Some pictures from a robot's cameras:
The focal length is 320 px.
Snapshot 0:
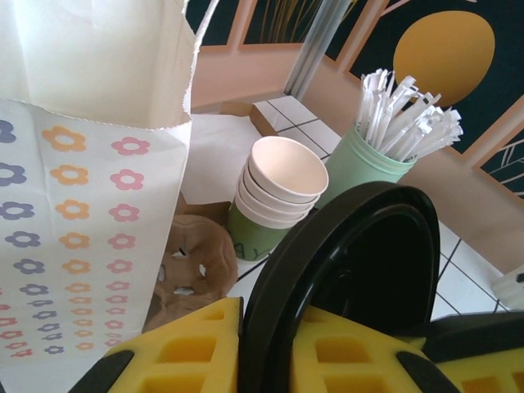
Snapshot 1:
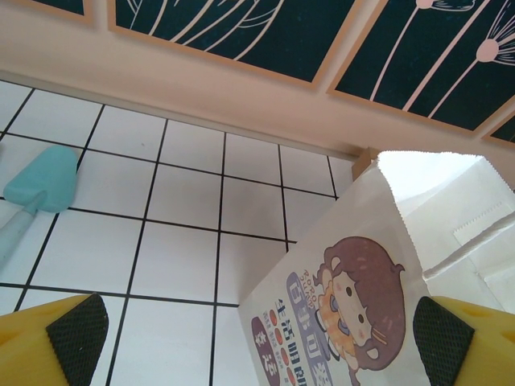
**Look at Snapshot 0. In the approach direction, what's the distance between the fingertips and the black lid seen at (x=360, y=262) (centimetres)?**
About 4.3 centimeters along the axis.

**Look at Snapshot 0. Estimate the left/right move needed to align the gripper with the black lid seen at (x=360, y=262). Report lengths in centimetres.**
It's 4.1 centimeters to the right.

